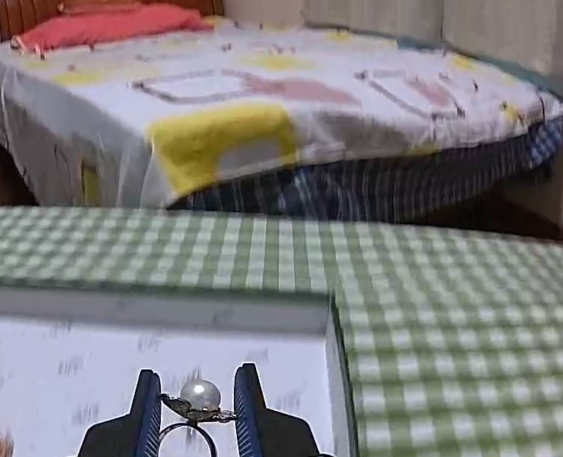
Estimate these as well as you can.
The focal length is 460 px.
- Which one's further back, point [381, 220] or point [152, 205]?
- It would be point [381, 220].
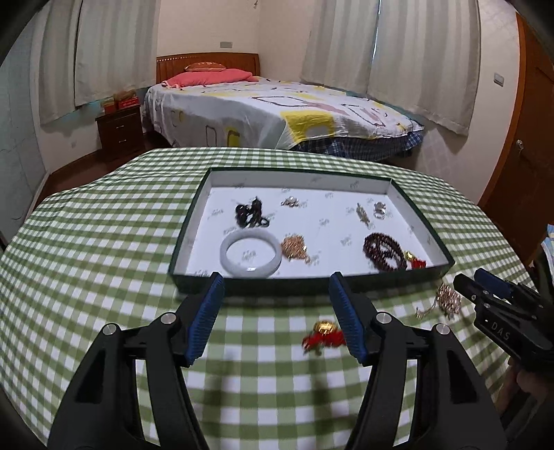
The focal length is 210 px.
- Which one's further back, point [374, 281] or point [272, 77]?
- It would be point [272, 77].
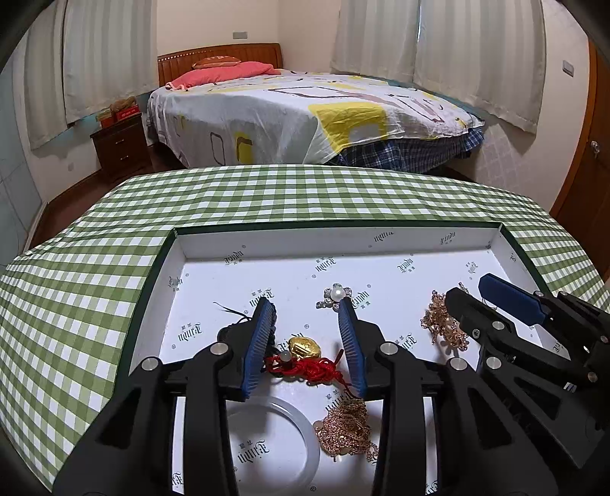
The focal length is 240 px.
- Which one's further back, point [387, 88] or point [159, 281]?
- It would be point [387, 88].
